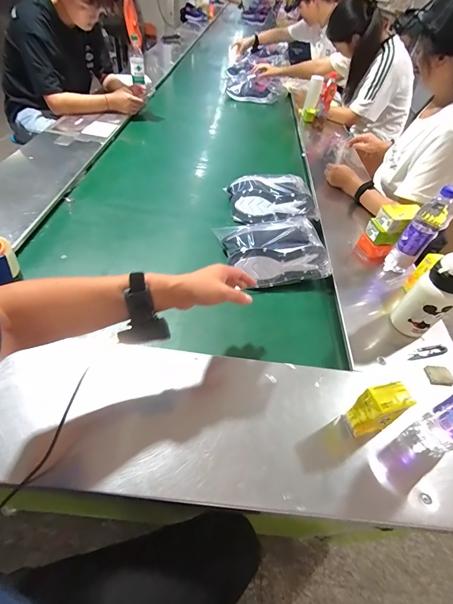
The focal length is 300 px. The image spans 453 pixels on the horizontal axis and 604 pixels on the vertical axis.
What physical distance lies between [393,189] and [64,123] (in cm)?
126.6

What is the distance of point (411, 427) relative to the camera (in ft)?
1.74

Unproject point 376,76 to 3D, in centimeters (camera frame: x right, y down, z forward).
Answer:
(72.9, -109.6, 146.1)

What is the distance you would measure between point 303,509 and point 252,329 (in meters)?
0.34

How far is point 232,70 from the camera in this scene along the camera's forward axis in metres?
2.03

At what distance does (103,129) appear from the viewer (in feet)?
4.23

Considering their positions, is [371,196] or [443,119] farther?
[371,196]

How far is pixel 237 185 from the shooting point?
0.95 m

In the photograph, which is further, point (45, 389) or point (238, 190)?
point (238, 190)

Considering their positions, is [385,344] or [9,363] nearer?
[9,363]

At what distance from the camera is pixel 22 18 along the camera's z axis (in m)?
1.21

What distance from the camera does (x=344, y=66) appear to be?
1.77 meters

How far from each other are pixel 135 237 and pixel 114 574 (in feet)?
2.37

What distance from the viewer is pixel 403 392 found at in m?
0.45

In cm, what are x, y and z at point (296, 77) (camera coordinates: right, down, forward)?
(45.5, -146.1, 195.4)

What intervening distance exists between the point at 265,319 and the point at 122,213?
54.4 cm

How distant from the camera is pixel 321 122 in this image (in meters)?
1.51

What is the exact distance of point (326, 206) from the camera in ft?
3.66

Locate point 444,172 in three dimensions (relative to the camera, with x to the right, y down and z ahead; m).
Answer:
(0.590, -0.351, 0.816)

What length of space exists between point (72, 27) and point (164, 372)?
5.304ft

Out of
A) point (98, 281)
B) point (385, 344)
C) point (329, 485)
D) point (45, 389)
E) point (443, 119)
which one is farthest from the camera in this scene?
point (443, 119)

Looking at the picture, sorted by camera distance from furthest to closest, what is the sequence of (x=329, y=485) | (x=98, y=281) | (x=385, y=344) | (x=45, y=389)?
(x=385, y=344), (x=45, y=389), (x=329, y=485), (x=98, y=281)

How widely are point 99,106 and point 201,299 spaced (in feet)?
4.27
